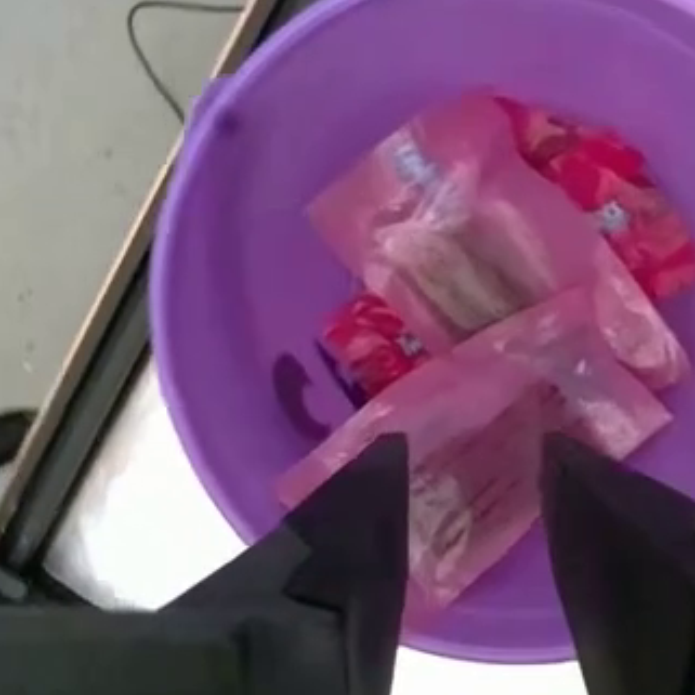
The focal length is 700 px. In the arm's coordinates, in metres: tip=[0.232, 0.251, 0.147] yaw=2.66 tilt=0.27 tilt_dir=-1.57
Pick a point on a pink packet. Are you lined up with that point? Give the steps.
Pink packet: pixel (464, 239)
Spot straight below the gripper: (488, 415)
Offset right in the image ≈ -0.008 m
Offset up in the image ≈ 0.041 m
Image right, in the arm's axes = (cos(yaw), sin(yaw)) = (cos(2.66), sin(2.66)) = (-0.886, 0.463)
Image up, in the arm's axes = (-sin(yaw), cos(yaw)) = (-0.463, -0.886)
Move = offset right × image right + offset up × image up = -0.008 × (-0.886, 0.463) + 0.041 × (-0.463, -0.886) = (-0.012, -0.040) m
Target = tip + move = (0.232, 0.251) + (-0.012, -0.040) = (0.220, 0.211) m
Length of the move = √((-0.012)² + (-0.040)²) = 0.042 m
Lined up (within 0.02 m)? 0.042 ≥ 0.02, so no
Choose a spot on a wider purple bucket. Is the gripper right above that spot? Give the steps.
Wider purple bucket: pixel (574, 33)
Spot straight below the gripper: (488, 415)
Offset right in the image ≈ 0.018 m
Offset up in the image ≈ 0.083 m
Image right, in the arm's axes = (cos(yaw), sin(yaw)) = (cos(2.66), sin(2.66)) = (-0.886, 0.463)
Image up, in the arm's axes = (-sin(yaw), cos(yaw)) = (-0.463, -0.886)
Move = offset right × image right + offset up × image up = 0.018 × (-0.886, 0.463) + 0.083 × (-0.463, -0.886) = (-0.054, -0.065) m
Target = tip + move = (0.232, 0.251) + (-0.054, -0.065) = (0.178, 0.186) m
Length of the move = √((-0.054)² + (-0.065)²) = 0.085 m
Lined up (within 0.02 m)? 0.085 ≥ 0.02, so no
